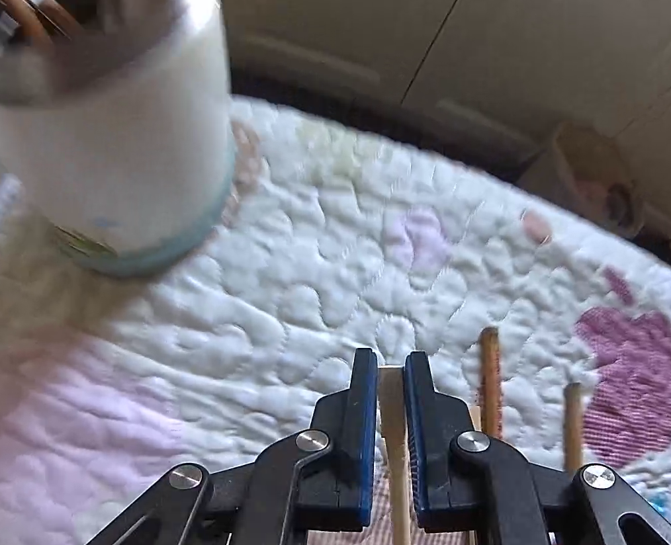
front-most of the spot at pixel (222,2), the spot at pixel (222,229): spot at pixel (222,229)
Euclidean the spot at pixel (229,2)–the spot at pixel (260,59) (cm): 16.2
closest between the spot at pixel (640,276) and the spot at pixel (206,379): spot at pixel (206,379)
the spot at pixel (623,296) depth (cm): 23.2
